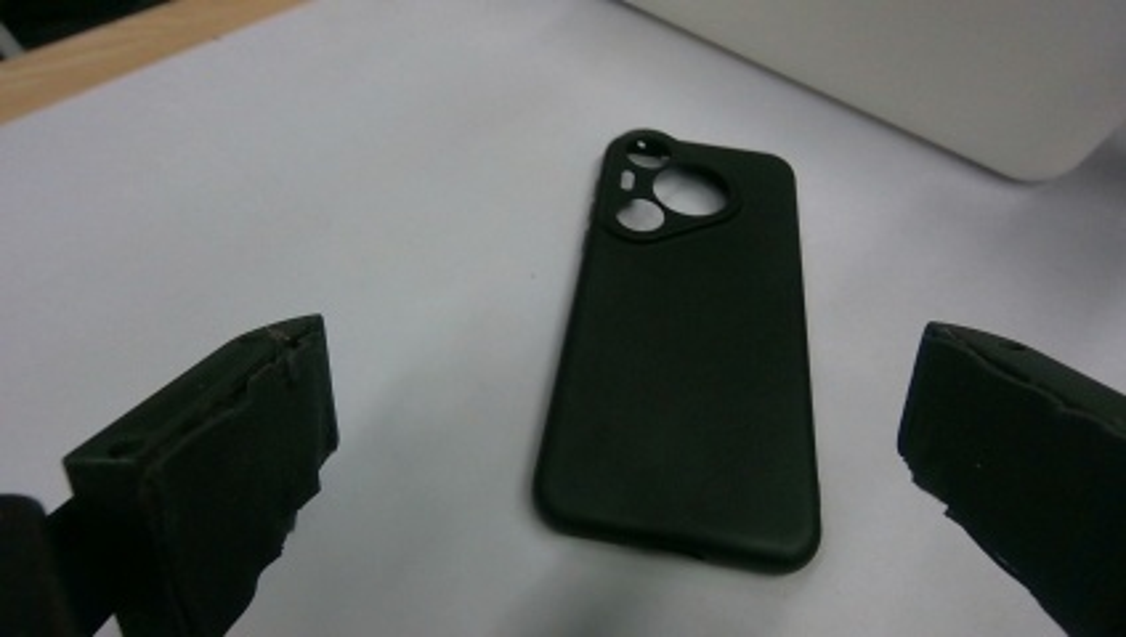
distance from the black phone case at <678, 463> to the wooden strip at <107, 51>? (Unit: mm) Digits only.
378
From this vantage point, how far off is the black phone case? (Unit: mm) Digits only.
159
Before I do anything, I need to know how wide the black phone case is. (Unit: mm) Digits only.
76
